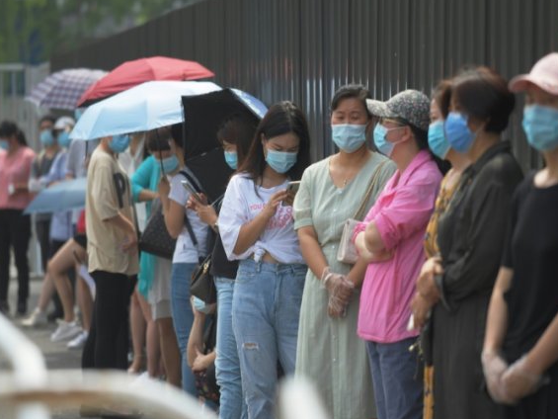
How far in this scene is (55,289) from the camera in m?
32.2

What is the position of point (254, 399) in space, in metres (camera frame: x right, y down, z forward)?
(-0.13, 0.96, 15.50)

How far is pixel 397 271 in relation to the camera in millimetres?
13396

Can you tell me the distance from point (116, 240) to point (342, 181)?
659 cm

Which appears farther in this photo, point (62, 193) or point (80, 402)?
point (62, 193)

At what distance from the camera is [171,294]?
1981cm

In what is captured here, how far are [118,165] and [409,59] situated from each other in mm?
5845

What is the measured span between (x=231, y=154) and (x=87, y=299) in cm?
1131

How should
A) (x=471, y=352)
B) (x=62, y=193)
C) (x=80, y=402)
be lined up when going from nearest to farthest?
1. (x=80, y=402)
2. (x=471, y=352)
3. (x=62, y=193)

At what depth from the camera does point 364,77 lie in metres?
16.9

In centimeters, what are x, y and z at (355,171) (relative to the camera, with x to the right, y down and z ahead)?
(37, -18, 1469)

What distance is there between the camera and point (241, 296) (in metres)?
15.5

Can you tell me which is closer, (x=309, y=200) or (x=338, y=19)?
(x=309, y=200)

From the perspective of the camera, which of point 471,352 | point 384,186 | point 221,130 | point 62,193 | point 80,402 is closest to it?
point 80,402

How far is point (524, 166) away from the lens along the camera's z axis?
13.1 metres

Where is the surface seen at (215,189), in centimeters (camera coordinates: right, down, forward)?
(-37, -12, 1806)

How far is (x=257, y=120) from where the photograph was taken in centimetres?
1739

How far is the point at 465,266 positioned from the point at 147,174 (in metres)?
11.8

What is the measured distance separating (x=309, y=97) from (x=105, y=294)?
2866 mm

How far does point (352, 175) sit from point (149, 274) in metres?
7.13

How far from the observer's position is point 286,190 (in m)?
15.6

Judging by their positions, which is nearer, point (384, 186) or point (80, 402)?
point (80, 402)

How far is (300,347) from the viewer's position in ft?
48.1
